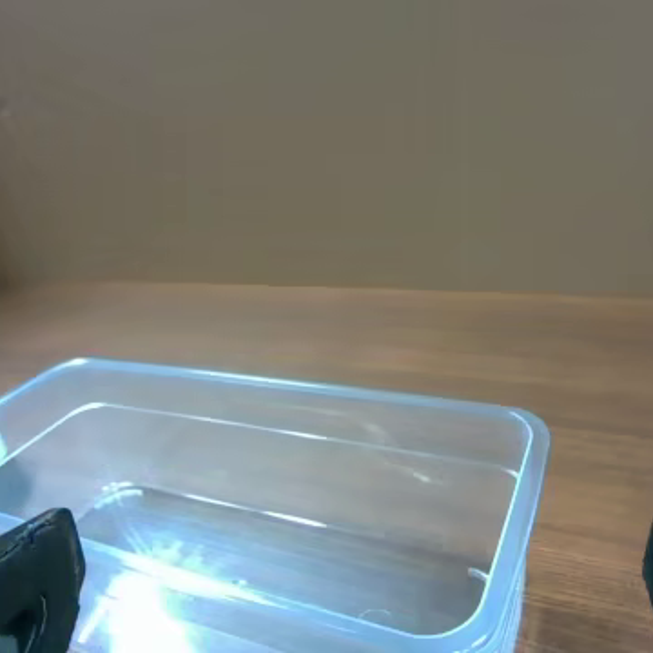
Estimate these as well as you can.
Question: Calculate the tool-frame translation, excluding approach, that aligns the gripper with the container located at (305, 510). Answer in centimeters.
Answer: Left 4.7 cm and down 18.8 cm

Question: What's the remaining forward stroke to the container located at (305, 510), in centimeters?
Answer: 21.4 cm

